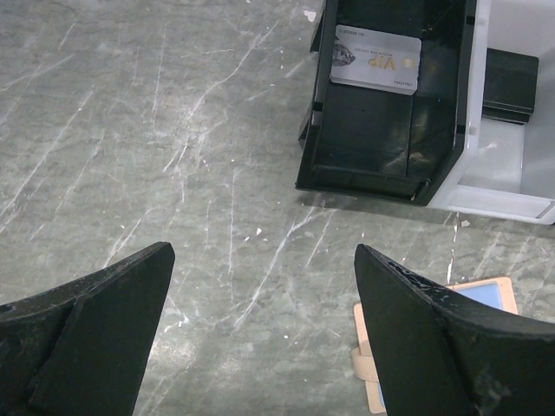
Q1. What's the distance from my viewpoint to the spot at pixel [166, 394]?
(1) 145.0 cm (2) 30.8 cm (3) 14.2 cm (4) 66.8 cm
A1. 2

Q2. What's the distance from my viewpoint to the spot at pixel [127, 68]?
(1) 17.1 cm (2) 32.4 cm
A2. 2

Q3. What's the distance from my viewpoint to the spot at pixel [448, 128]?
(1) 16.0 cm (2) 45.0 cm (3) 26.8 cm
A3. 3

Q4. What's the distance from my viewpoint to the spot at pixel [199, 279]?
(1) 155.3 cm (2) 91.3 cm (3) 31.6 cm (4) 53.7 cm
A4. 3

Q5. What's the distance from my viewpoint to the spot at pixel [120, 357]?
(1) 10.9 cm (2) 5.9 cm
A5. 1

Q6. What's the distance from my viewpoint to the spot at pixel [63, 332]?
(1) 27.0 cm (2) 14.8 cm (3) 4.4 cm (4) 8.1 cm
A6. 4

